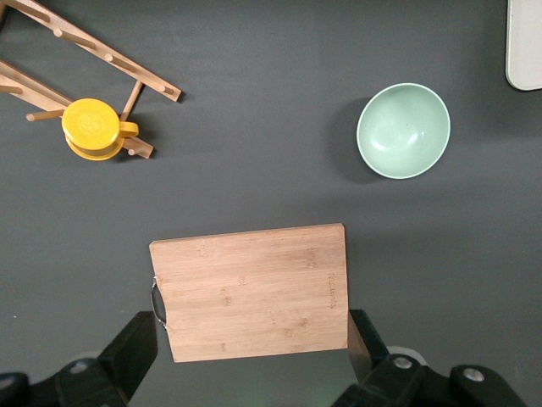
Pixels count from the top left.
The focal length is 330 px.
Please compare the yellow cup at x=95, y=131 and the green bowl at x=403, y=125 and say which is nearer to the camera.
yellow cup

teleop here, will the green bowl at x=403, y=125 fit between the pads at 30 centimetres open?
yes

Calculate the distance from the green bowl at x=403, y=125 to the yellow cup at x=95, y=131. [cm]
44.1

